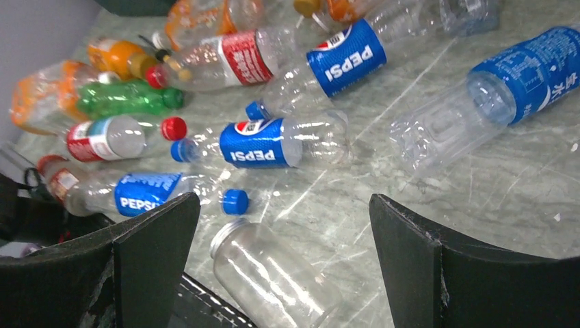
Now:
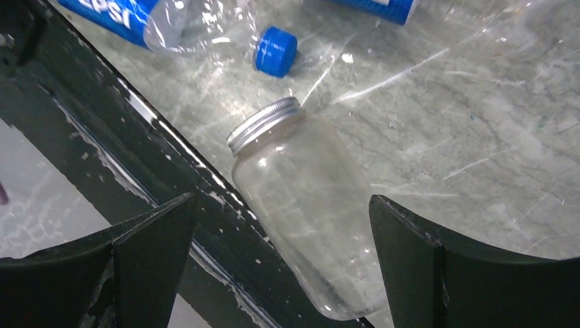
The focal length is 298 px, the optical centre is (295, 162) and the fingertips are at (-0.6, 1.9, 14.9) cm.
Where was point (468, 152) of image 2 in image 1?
[360, 220]
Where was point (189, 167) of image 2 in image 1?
[194, 298]
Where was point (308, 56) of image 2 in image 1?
[256, 199]
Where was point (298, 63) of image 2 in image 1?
[251, 205]
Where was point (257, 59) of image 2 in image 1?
[224, 207]
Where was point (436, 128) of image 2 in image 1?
[336, 213]
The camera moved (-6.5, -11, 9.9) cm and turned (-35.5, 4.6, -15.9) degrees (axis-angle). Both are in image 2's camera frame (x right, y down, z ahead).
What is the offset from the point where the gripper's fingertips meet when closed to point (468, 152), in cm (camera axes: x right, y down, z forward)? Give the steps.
Same point in image 1: (360, 220)
Lens distortion: small
Corrected for the turn = (360, 220) rotated by (35.5, -4.6, 15.9) degrees = (346, 43)
Parallax in x = 346 − 468 = -122 px
Pixels from centre = 346 − 295 = 51 px
Depth = (focal length × move right − pixels from centre × move ahead) / parallax = (298 × (-6.5) − 51 × 9.9) / (-122) = (-1937 − 504.9) / (-122) = -2441.9 / (-122) = 20.0 cm
Right of the camera ≈ 11.8 cm
Down from the camera ≈ -0.7 cm
From the fingertips = (right, down, depth) − fingertips = (11.8, -0.7, 20.0) − (-0.6, 1.9, 14.9) = (12.4, -2.6, 5.1) cm
Would closing now pinch that exact spot? no
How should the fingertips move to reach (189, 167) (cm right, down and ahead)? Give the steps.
Same point in image 1: (194, 298)
Lens distortion: small
Corrected for the turn = (194, 298) rotated by (35.5, -4.6, 15.9) degrees = (164, 72)
Parallax in y = 72 − 167 = -95 px
Pixels from centre = 72 − 162 = -90 px
Depth = (focal length × move down − pixels from centre × move ahead) / parallax = (298 × (-11) − (-90) × 9.9) / (-95) = (-3278 − (-891)) / (-95) = -2387 / (-95) = 25.1 cm
Right of the camera = (x − centre x) × depth / focal length = (189 − 295) × 25.1 / 298 = -8.9 cm
Down from the camera = (y − centre y) × depth / focal length = (167 − 162) × 25.1 / 298 = 0.4 cm
From the fingertips = (right, down, depth) − fingertips = (-8.9, 0.4, 25.1) − (-0.6, 1.9, 14.9) = (-8.3, -1.5, 10.2) cm
Would closing now pinch that exact spot? no
